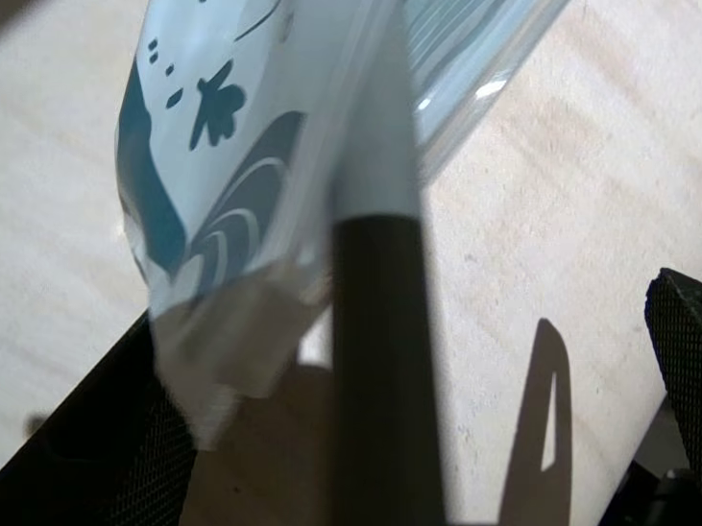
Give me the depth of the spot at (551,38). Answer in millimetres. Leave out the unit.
192
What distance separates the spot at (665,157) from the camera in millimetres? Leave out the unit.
191
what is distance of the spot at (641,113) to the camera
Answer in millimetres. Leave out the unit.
193
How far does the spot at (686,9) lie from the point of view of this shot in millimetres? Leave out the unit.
207
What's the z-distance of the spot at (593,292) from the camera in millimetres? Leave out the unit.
173
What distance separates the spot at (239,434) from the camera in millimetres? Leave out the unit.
144
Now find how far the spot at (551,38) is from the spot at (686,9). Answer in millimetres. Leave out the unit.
56
